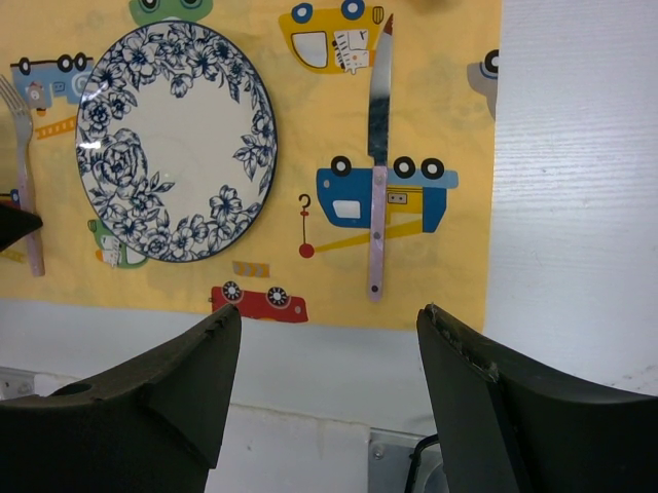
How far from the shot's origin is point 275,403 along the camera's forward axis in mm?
395

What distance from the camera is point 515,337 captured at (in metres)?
0.324

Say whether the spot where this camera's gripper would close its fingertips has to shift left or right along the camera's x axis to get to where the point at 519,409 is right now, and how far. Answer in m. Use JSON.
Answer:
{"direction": "right", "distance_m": 0.034}

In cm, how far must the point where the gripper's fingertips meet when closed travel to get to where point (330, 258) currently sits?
20.8

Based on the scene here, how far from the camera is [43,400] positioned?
0.227 ft

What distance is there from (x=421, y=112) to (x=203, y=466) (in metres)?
0.290

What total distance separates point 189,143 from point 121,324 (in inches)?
8.35

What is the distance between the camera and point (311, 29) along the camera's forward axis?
334mm

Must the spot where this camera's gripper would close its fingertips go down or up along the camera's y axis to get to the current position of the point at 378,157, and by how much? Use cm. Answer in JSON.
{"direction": "up", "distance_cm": 9.9}

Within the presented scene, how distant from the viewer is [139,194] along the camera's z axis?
39.7 cm

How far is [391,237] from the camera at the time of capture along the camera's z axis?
339 millimetres

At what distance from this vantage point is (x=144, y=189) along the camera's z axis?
0.394 m

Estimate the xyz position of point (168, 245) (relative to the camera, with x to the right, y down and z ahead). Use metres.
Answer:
(-0.160, -0.003, 0.388)

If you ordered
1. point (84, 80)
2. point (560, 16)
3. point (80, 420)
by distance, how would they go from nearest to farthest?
1. point (80, 420)
2. point (560, 16)
3. point (84, 80)

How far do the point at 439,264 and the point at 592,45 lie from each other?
191 millimetres

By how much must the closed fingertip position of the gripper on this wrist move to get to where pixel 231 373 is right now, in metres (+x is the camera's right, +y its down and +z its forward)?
(-0.032, 0.018, -0.015)

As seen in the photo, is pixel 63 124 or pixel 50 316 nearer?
pixel 63 124

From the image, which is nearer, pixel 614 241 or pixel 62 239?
pixel 614 241

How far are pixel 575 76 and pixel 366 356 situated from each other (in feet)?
0.902

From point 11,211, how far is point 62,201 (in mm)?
45

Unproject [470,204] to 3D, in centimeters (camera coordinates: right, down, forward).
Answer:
(10.8, -3.5, 31.9)

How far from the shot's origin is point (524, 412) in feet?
0.224

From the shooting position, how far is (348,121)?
33.6 cm

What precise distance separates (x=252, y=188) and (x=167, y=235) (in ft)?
0.338

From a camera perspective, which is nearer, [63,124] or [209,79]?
[209,79]

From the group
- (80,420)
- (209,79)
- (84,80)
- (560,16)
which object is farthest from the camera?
(84,80)

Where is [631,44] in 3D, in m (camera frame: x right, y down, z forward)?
(0.206, -0.142, 0.277)
